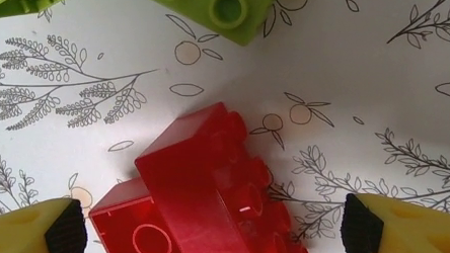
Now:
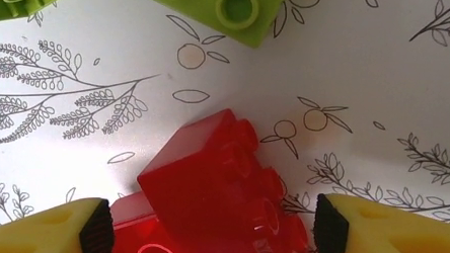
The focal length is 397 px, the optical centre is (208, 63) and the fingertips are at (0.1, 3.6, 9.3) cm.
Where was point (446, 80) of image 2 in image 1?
[420, 80]
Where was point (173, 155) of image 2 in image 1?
[168, 142]
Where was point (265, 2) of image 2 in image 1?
[253, 5]
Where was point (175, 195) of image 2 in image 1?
[168, 178]
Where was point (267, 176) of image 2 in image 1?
[255, 164]
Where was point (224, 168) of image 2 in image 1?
[214, 155]
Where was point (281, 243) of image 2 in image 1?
[264, 225]
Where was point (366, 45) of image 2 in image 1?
[347, 46]
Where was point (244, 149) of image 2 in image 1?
[234, 138]
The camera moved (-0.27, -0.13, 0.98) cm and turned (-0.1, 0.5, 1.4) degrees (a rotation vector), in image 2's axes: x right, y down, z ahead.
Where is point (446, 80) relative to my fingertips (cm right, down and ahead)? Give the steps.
Match in image 1: (420, 80)
Lens distortion: small
Corrected for the turn = (420, 80) rotated by (0.1, -0.5, -1.4) degrees = (416, 74)
Shift in x = 416 − 446 = -30 px
Pixels from centre = 416 − 208 = 208 px
Depth = (focal length × move right − pixels from centre × move ahead) ÷ shift = (397 × (-0.27) − 208 × 0.98) ÷ (-30) = (-107.19 − 203.84) ÷ (-30) = -311.03 ÷ (-30) = 10.4 cm
Right of the camera = (x − centre x) × depth ÷ focal length = (446 − 208) × 10.4 ÷ 397 = 6.2 cm
Down from the camera = (y − centre y) × depth ÷ focal length = (80 − 63) × 10.4 ÷ 397 = 0.4 cm
From the fingertips = (right, down, depth) − fingertips = (6.2, 0.4, 10.4) − (0.1, 3.6, 9.3) = (6.1, -3.2, 1.1) cm
Would closing now pinch that exact spot? no
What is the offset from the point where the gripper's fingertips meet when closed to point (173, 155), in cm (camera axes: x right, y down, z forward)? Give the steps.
Match in image 1: (168, 142)
Lens distortion: small
Corrected for the turn = (168, 142) rotated by (0.1, -0.5, -1.4) degrees = (166, 142)
Shift in y = 142 − 155 = -13 px
Pixels from centre = 142 − 63 = 79 px
Depth = (focal length × move down − pixels from centre × move ahead) ÷ shift = (397 × (-0.13) − 79 × 0.98) ÷ (-13) = (-51.61 − 77.42) ÷ (-13) = -129.03 ÷ (-13) = 9.9 cm
Right of the camera = (x − centre x) × depth ÷ focal length = (173 − 208) × 9.9 ÷ 397 = -0.9 cm
Down from the camera = (y − centre y) × depth ÷ focal length = (155 − 63) × 9.9 ÷ 397 = 2.3 cm
From the fingertips = (right, down, depth) − fingertips = (-0.9, 2.3, 9.9) − (0.1, 3.6, 9.3) = (-1.0, -1.3, 0.6) cm
Would closing now pinch that exact spot? maybe
